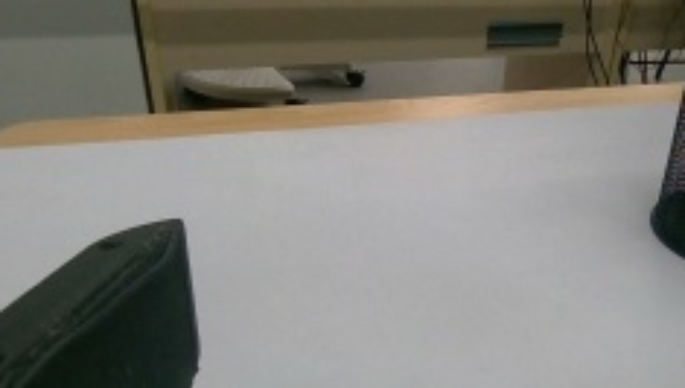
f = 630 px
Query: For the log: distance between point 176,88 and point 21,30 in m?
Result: Roughly 0.390 m.
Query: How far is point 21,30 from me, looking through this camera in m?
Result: Roughly 1.296 m.
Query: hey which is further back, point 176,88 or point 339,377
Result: Point 176,88.
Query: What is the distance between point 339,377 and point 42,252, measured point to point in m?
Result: Roughly 0.159 m.
